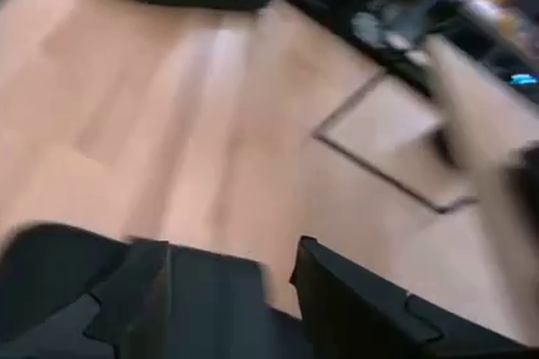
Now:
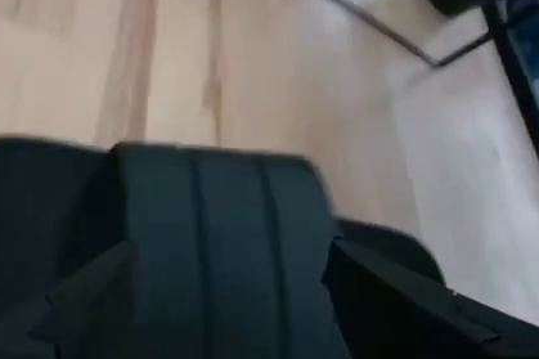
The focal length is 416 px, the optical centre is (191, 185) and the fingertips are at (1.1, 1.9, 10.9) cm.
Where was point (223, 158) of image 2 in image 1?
[194, 255]
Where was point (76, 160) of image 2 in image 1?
[101, 247]
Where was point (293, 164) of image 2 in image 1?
[248, 265]
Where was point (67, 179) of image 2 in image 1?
[95, 255]
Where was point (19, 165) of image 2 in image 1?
[61, 244]
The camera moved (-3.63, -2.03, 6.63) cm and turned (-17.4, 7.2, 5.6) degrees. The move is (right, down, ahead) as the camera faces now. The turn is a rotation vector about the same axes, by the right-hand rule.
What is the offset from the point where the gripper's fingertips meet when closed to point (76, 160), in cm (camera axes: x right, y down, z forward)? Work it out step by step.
Same point in image 1: (101, 247)
Lens distortion: small
With the camera's turn undone = (101, 247) rotated by (17.4, -7.2, -5.6) degrees = (45, 131)
Shift in x = 45 - 76 = -31 px
Pixels from centre = 45 - 191 = -146 px
Depth = (focal length * move right - pixels from centre * move ahead) / shift = (416 * (-3.63) - (-146) * 6.63) / (-31) = (-1510.08 - (-967.98)) / (-31) = -542.1 / (-31) = 17.5 cm
Right of the camera = (x - centre x) * depth / focal length = (76 - 191) * 17.5 / 416 = -4.8 cm
Down from the camera = (y - centre y) * depth / focal length = (160 - 185) * 17.5 / 416 = -1.1 cm
Offset = (right, down, depth) - fingertips = (-4.8, -1.1, 17.5) - (1.1, 1.9, 10.9) = (-5.9, -3.0, 6.6) cm
Would the fingertips close on that exact spot? no
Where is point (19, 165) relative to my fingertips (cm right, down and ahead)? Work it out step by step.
Same point in image 1: (61, 244)
Lens distortion: small
With the camera's turn undone = (61, 244) rotated by (17.4, -7.2, -5.6) degrees = (1, 132)
Shift in y = 132 - 165 = -33 px
Pixels from centre = 132 - 185 = -53 px
Depth = (focal length * move down - pixels from centre * move ahead) / shift = (416 * (-2.03) - (-53) * 6.63) / (-33) = (-844.48 - (-351.39)) / (-33) = -493.09 / (-33) = 14.9 cm
Right of the camera = (x - centre x) * depth / focal length = (19 - 191) * 14.9 / 416 = -6.2 cm
Down from the camera = (y - centre y) * depth / focal length = (165 - 185) * 14.9 / 416 = -0.7 cm
Offset = (right, down, depth) - fingertips = (-6.2, -0.7, 14.9) - (1.1, 1.9, 10.9) = (-7.3, -2.6, 4.0) cm
Would the fingertips close on that exact spot? no
